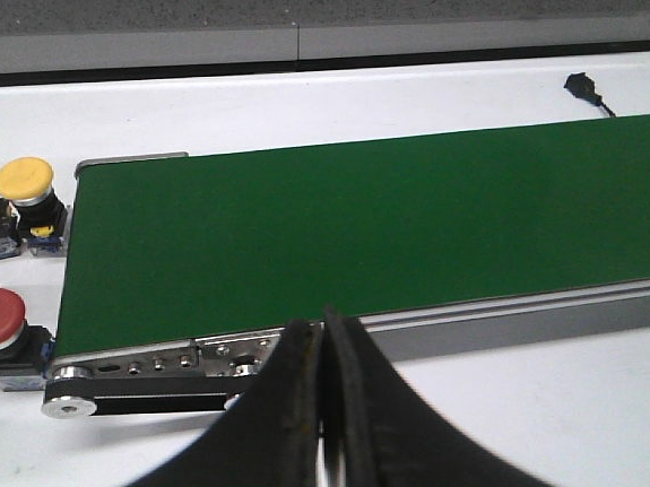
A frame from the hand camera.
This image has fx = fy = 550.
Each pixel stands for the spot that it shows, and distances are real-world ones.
### Quick check: how far is the spot at [286, 276] from the spot at [561, 28]?
45 centimeters

### Is the spot at [630, 357] nearer to the camera than the spot at [561, 28], or the other way round?
The spot at [630, 357]

### Is the separation between the spot at [132, 275] and the camera under 20 centimeters?
No

### What is the distance between the camera and the spot at [286, 276]?
35 centimeters

### From this vantage point, how far off is the spot at [8, 122]?
52 centimeters

